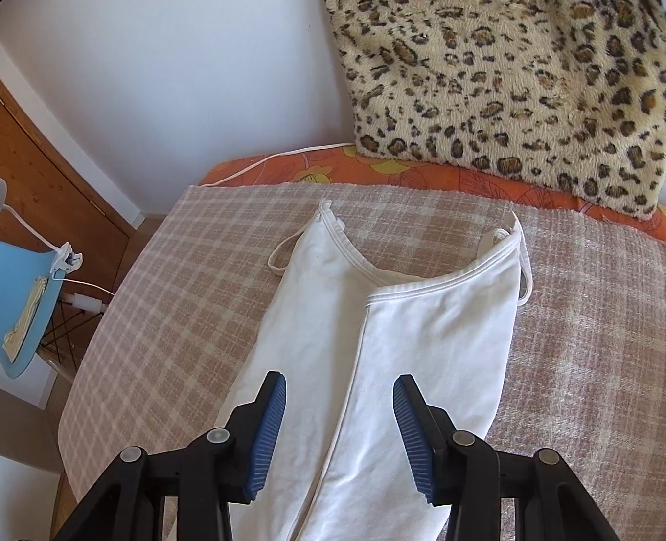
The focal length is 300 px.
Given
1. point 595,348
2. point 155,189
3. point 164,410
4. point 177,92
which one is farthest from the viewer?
point 155,189

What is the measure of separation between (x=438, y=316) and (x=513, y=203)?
5.77 inches

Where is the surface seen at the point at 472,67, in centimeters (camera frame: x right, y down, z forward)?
(12.8, -19.5, 21.6)

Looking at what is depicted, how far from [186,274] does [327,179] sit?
8.29 inches

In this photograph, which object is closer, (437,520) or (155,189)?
(437,520)

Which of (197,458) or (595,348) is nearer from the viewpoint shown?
(197,458)

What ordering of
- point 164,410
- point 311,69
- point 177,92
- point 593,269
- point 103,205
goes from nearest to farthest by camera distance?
point 593,269 → point 164,410 → point 311,69 → point 177,92 → point 103,205

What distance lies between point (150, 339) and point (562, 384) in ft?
1.331

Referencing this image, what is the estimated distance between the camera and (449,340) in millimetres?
176

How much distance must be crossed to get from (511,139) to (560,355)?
0.199 m

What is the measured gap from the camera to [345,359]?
0.651 ft

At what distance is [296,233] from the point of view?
1.016ft

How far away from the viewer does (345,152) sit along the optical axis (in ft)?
1.258

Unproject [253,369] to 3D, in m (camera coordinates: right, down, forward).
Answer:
(-0.061, 0.075, 0.218)

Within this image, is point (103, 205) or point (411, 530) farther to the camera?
point (103, 205)

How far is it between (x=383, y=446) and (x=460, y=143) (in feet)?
0.907

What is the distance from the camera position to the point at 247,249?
329mm

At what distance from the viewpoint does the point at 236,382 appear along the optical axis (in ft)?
0.723

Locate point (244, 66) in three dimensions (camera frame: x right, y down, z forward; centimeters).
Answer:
(-14.5, -34.3, 40.7)

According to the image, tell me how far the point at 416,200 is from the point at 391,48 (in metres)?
0.166

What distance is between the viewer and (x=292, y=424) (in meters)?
0.181

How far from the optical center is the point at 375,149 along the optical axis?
0.337 metres

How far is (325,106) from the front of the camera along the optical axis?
42.4cm
